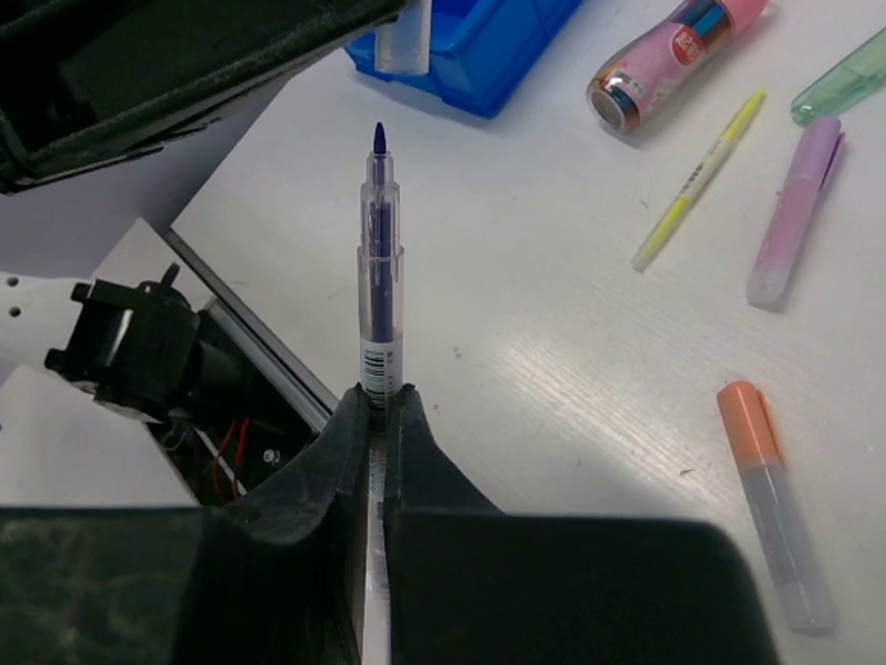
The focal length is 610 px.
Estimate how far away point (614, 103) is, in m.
0.401
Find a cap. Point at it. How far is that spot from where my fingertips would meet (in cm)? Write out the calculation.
Where the fingertips would meet: at (383, 406), depth ≈ 14.9 cm
Cap: at (751, 431), depth ≈ 30.2 cm
Ahead = object depth − fingertip depth = 30.2 − 14.9 = 15.3 cm
Right of the fingertips ≈ 18.0 cm
Down from the fingertips ≈ 3.3 cm
Straight-line distance = √(ahead² + right² + down²) = √(15.3² + 18.0² + 3.3²) = 23.9 cm
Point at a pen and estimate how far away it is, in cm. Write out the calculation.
Location: (720, 151)
Opposite edges: (635, 269), (763, 90)
Size in pixels = √((763 − 635)² + (269 − 90)²) = 220 px
Actual size ≈ 14.5 cm
Distance from the camera = focal length × actual size ÷ size in pixels = 610 × 14.5 ÷ 220 = 40.2 cm
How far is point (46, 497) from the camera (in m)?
0.571
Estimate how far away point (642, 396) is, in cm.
35.2
